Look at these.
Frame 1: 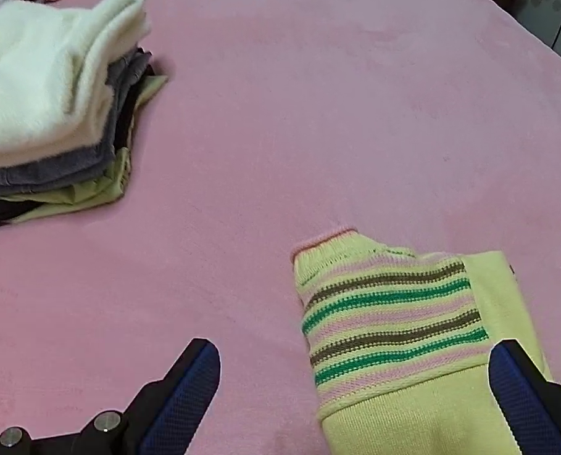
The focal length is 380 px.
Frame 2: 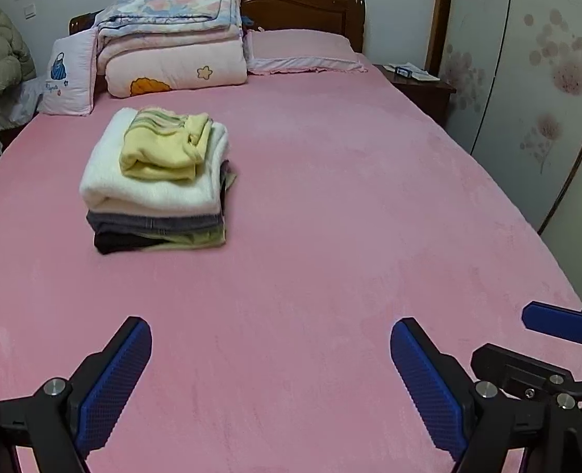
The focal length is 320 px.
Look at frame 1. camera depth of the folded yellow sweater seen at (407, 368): 0.222 m
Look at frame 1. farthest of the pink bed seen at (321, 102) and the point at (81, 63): the pink bed seen at (321, 102)
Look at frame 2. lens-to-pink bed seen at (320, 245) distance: 0.619 m
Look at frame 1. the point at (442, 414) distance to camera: 0.199 m
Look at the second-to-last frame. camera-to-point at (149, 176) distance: 0.404 m
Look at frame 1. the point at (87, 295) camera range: 0.319 m
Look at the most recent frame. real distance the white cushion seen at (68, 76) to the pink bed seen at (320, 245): 1.253 m
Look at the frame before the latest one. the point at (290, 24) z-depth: 0.619 m
